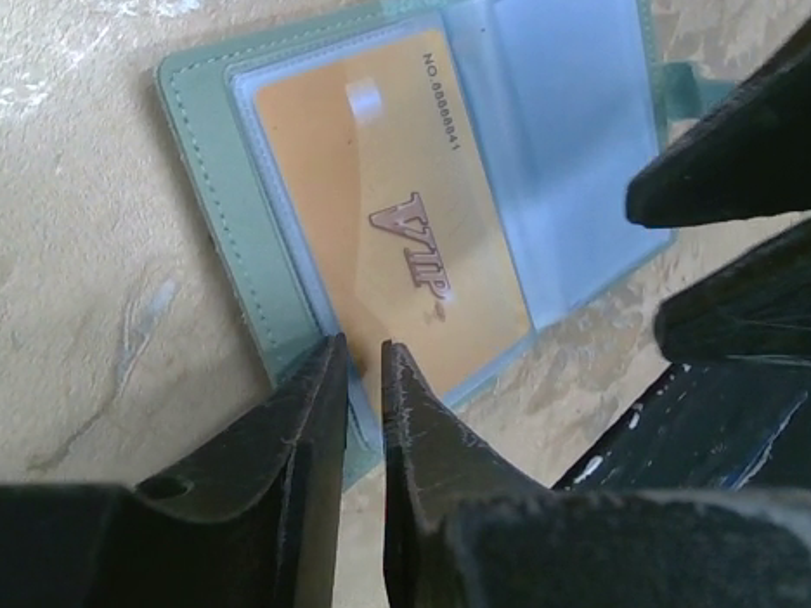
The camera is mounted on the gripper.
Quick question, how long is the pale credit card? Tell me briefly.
I make the pale credit card about 86 millimeters.
